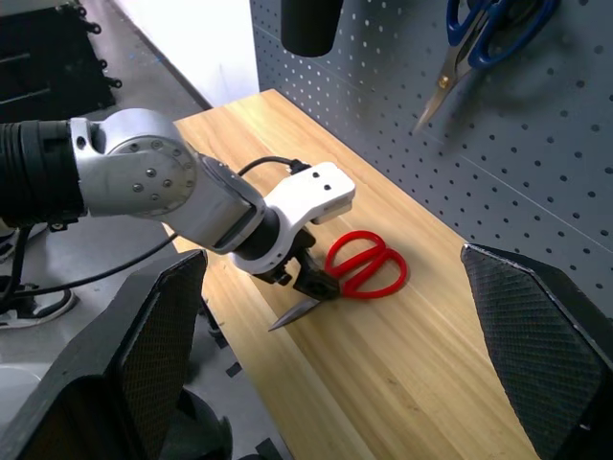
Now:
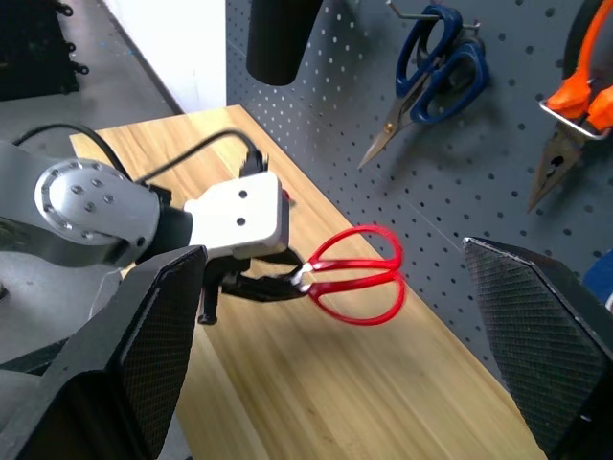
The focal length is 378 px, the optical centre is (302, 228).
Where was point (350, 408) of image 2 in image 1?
[431, 376]
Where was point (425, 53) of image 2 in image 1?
out of view
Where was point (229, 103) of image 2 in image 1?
[262, 89]
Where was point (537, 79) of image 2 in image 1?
out of view
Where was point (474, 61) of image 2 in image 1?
out of view
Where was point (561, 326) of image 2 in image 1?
on the gripper
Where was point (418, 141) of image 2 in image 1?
[473, 90]
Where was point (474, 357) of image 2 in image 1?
hidden
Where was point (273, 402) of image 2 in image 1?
[351, 376]
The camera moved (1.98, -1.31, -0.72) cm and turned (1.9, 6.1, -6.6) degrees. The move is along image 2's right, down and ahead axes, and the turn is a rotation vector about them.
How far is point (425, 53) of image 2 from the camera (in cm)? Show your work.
In image 1: out of view, so can't triangulate
Depth ≈ 31.5 cm
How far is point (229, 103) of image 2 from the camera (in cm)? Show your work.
In image 1: (262, 89)
Lens distortion: small
Without the rotation = (262, 89) rotated by (-1.9, -6.1, 6.6) degrees = (237, 95)
Shift in x = 237 − 229 = 8 px, too small to triangulate
Depth ≈ 77.0 cm
